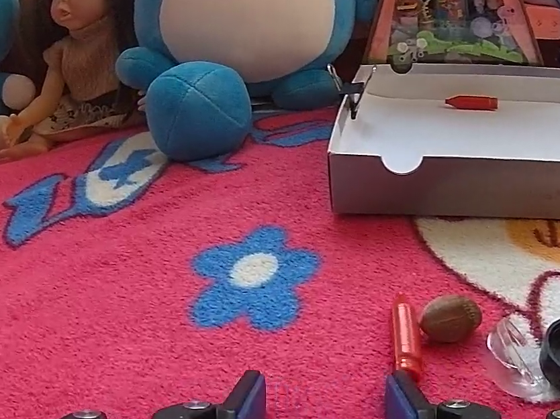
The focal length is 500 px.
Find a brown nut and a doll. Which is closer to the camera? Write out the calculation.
Brown nut: at (451, 319), depth ~ 18.4 cm
Doll: at (78, 41), depth ~ 41.4 cm
Compare the depths: 18.4 < 41.4
Answer: brown nut
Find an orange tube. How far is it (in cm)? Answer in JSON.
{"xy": [407, 342], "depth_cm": 18.0}
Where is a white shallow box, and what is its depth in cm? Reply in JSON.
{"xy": [552, 205], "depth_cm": 24.4}
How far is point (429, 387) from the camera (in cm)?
17.3
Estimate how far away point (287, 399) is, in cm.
17.3
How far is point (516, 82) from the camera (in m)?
0.415
